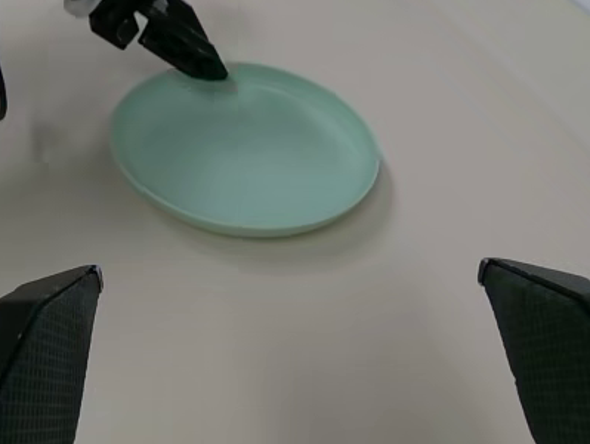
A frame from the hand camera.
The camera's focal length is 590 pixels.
Question: distance from camera to the spot at column 6, row 400?
Answer: around 6.2 centimetres

Question: How far is the spot at column 311, row 85 to the spot at column 213, row 159?
Answer: around 11.4 centimetres

Question: Which object has the greater depth, the spot at column 36, row 321 or the spot at column 311, row 85?
Answer: the spot at column 311, row 85

Question: If I'm looking through this camera, how far away is the spot at column 70, row 278?
Answer: around 8.8 centimetres

Question: Determine the distance from the spot at column 142, row 178 to the spot at column 70, row 278.
Answer: around 28.9 centimetres

Question: Let me know the depth of the spot at column 213, row 159.
Answer: around 39.9 centimetres

Question: Is the spot at column 314, row 119 further back in the scene than the spot at column 142, row 178? True or false?
Answer: true

Question: Distance from the spot at column 314, row 119 to the spot at column 6, row 400?
Answer: around 40.3 centimetres

